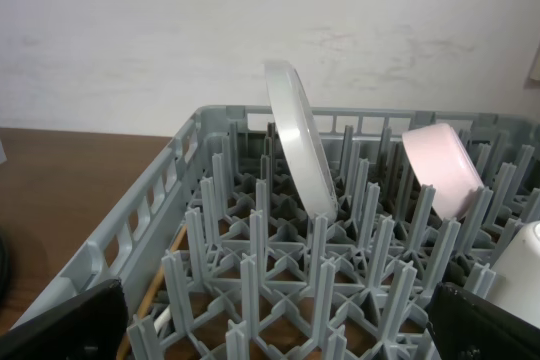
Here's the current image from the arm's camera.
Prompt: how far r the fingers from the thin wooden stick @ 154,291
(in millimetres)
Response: I estimate 224 mm.

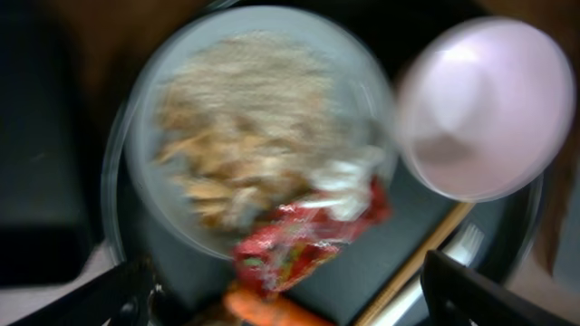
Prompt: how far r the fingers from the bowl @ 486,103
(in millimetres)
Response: I estimate 235 mm.

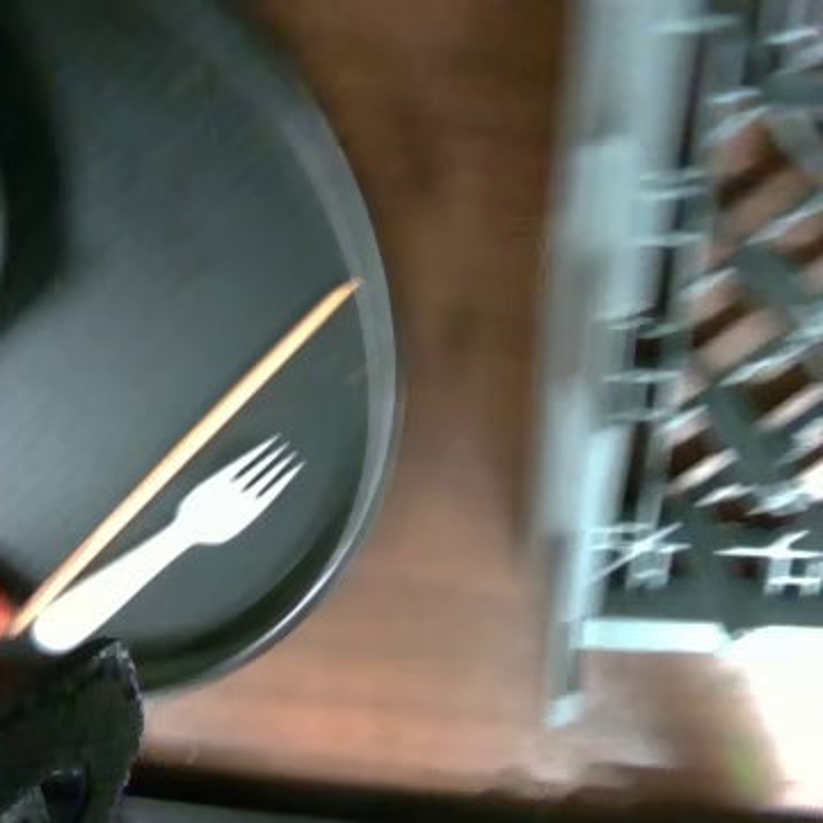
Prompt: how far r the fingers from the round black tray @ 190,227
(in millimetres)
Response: I estimate 236 mm.

